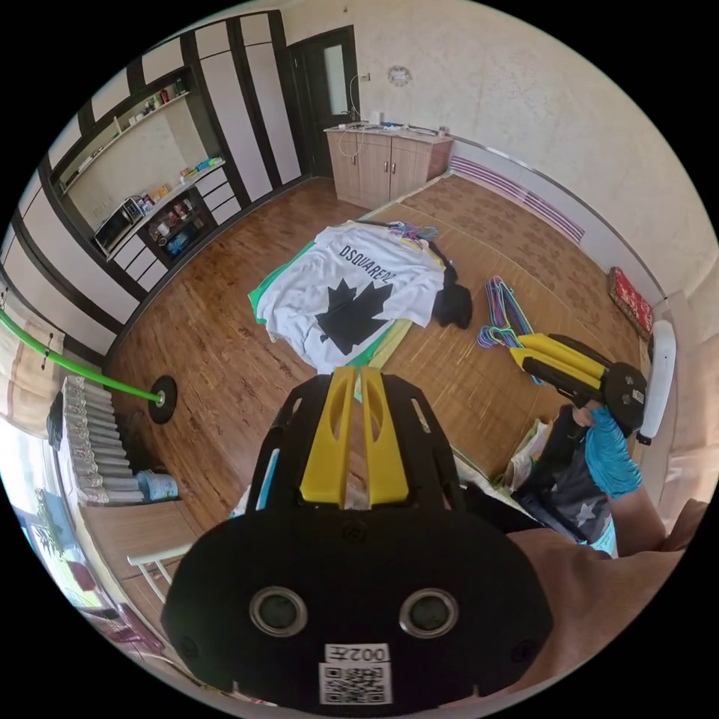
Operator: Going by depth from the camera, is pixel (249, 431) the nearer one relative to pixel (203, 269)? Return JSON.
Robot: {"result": true}
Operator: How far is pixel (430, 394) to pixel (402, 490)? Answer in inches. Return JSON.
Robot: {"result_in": 25.1}
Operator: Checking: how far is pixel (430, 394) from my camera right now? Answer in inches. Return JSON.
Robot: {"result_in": 26.2}
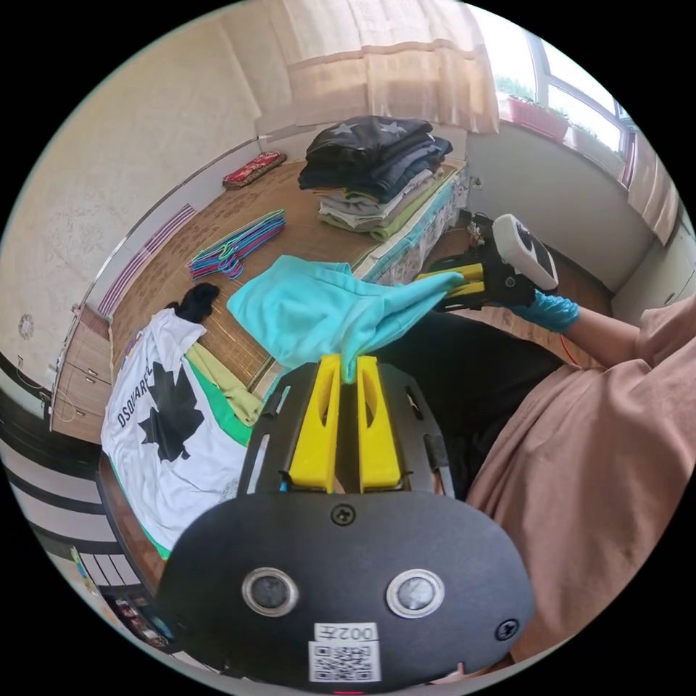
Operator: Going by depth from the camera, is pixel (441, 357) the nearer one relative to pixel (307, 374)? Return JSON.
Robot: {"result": false}
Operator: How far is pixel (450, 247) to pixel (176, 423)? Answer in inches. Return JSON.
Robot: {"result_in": 64.0}
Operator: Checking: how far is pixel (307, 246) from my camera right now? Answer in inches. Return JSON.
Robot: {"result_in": 24.5}
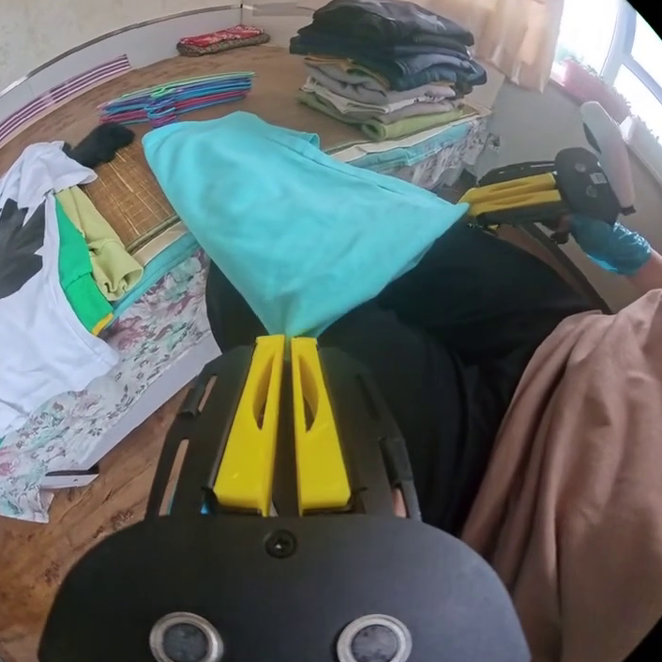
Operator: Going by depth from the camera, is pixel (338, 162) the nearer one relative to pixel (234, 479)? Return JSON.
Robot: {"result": false}
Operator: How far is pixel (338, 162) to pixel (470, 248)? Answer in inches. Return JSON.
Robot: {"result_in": 10.0}
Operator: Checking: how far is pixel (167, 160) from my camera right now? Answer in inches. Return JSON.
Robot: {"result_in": 13.4}
